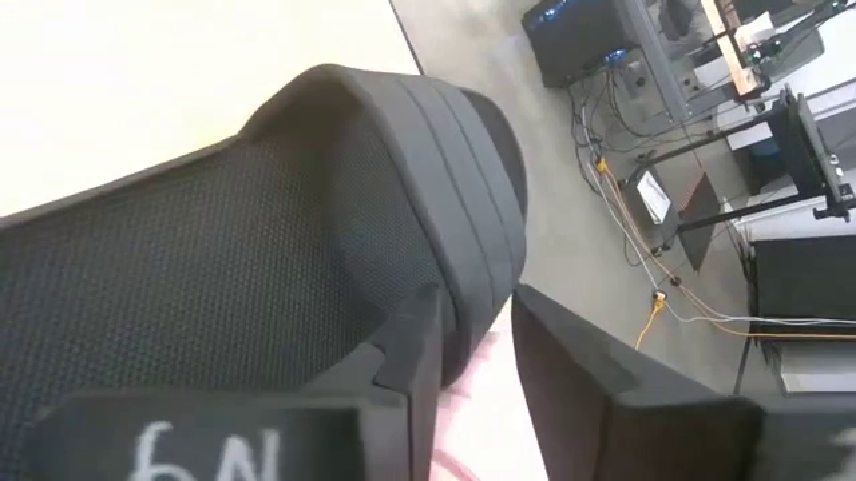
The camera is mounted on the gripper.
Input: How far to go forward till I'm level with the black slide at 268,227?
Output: ~0.5 in
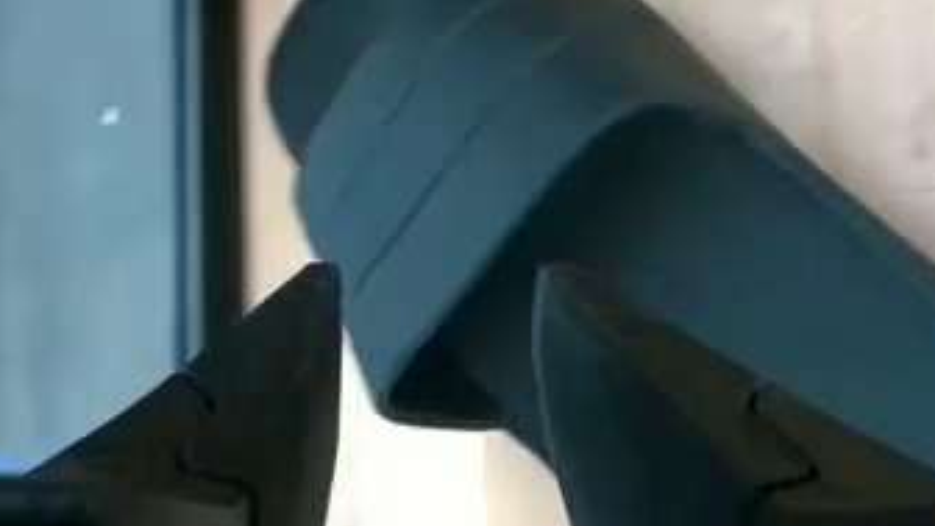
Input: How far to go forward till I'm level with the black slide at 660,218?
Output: ~3.0 in
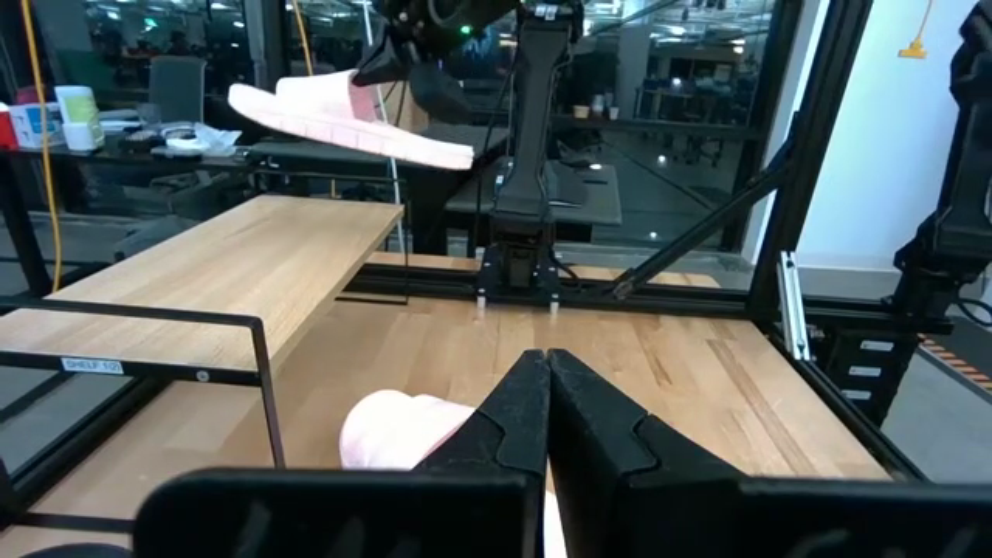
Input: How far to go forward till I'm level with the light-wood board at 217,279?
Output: ~11.6 in
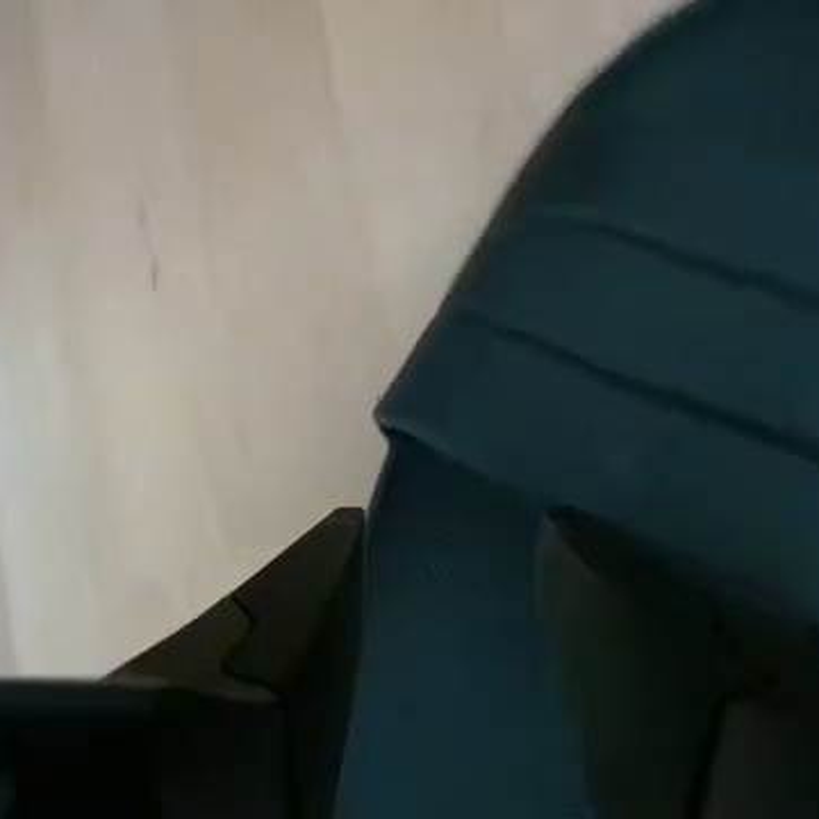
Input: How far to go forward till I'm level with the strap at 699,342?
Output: ~1.6 in
